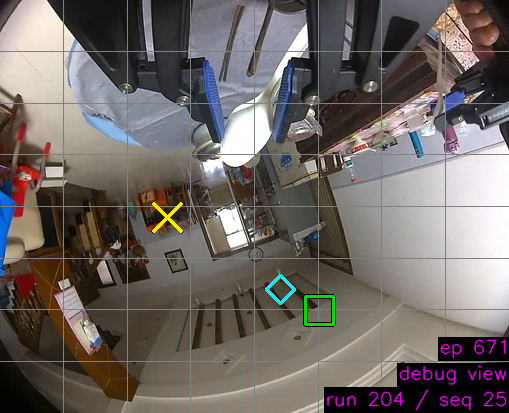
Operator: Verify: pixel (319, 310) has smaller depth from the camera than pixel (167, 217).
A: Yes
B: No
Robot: A
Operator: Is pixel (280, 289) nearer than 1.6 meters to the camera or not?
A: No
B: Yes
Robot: A
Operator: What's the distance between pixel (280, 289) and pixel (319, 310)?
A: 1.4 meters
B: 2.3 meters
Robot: A
